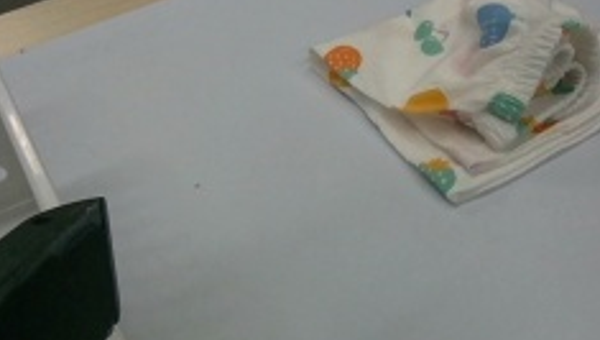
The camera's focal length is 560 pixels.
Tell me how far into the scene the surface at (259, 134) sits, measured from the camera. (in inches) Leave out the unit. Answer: 12
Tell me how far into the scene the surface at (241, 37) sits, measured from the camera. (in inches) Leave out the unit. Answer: 15
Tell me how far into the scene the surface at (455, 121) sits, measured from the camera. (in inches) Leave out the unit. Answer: 12
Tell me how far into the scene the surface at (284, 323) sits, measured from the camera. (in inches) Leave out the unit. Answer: 9
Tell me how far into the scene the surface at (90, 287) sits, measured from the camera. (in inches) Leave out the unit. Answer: 3
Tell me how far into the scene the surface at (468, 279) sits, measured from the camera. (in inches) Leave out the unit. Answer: 9
